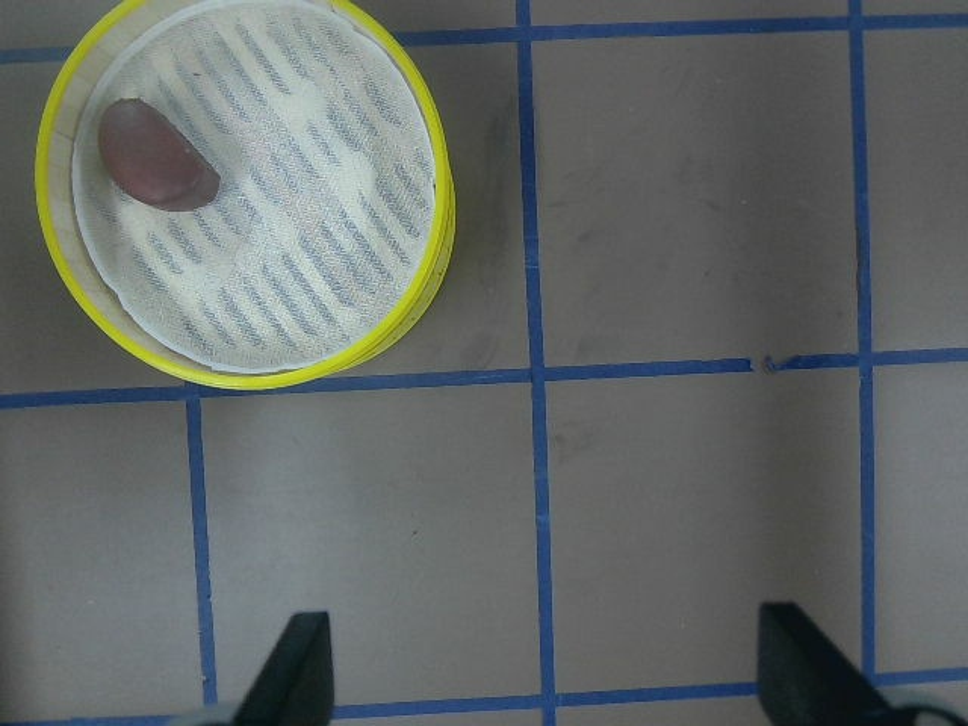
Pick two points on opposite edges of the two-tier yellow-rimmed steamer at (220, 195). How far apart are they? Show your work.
Real span ~ 22.3 cm
Edge pixels: (37, 195), (454, 195)
Span in the image = 454 - 37 = 417 px
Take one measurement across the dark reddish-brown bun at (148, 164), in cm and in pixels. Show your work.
Real span ~ 4.3 cm
Edge pixels: (122, 190), (180, 133)
Span in the image = sqrt((180 - 122)**2 + (190 - 133)**2) = 81 px
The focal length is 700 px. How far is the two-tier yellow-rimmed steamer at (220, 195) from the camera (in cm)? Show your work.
Distance from the camera = focal length * real span / span in the image = 700 * 22.3 / 417 = 37.4 cm
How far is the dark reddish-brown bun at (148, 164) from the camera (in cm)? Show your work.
Distance from the camera = focal length * real span / span in the image = 700 * 4.3 / 81 = 37.2 cm
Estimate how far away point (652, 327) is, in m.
0.499
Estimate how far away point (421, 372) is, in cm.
49.6
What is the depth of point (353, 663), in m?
0.507
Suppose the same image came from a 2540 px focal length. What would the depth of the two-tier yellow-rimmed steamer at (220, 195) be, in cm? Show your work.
Distance from the camera = focal length * real span / span in the image = 2540 * 22.3 / 417 = 135.8 cm
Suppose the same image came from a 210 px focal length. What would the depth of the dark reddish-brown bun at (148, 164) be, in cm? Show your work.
Distance from the camera = focal length * real span / span in the image = 210 * 4.3 / 81 = 11.1 cm
